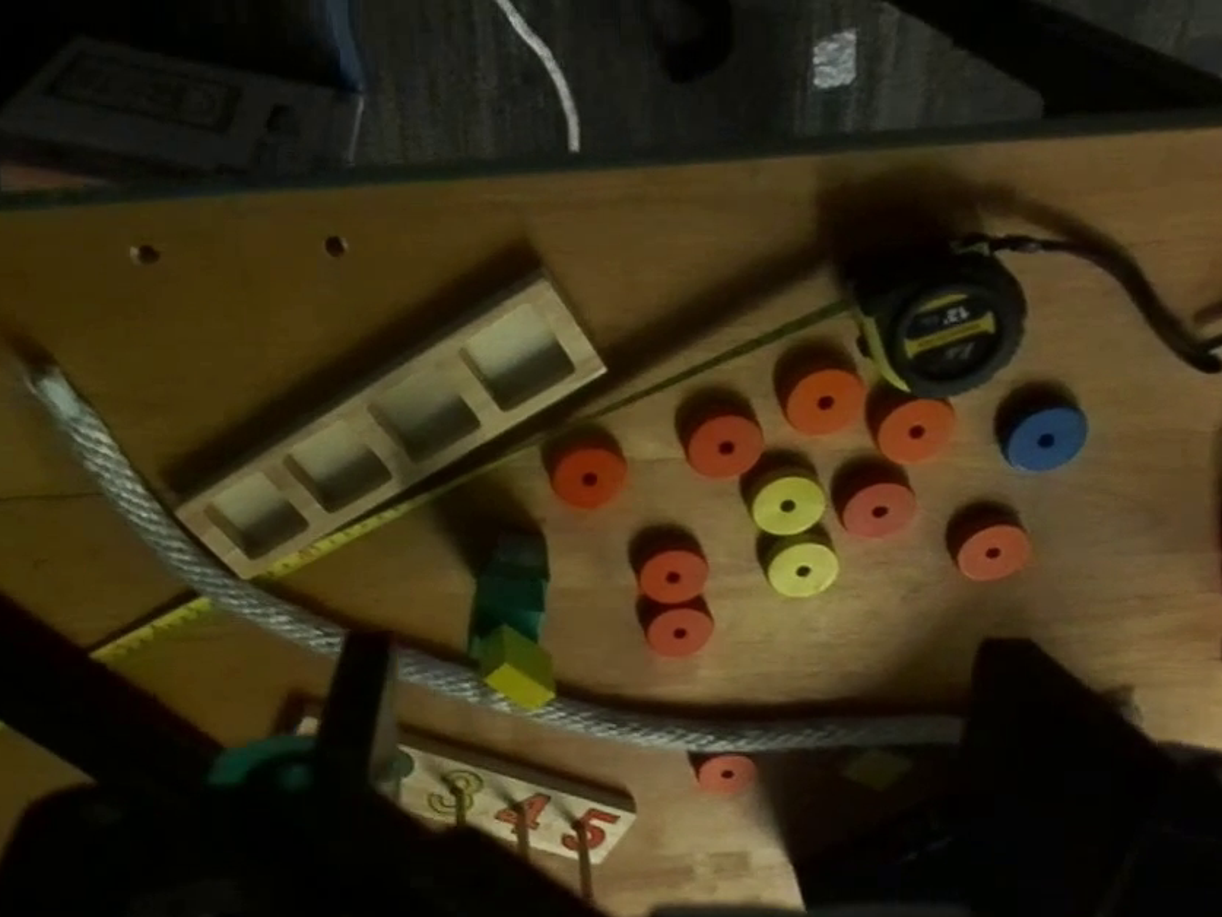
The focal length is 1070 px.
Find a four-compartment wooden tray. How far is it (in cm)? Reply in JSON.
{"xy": [383, 437], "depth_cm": 49.9}
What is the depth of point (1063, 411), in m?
0.491
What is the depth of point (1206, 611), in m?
0.573
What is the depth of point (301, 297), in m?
0.468
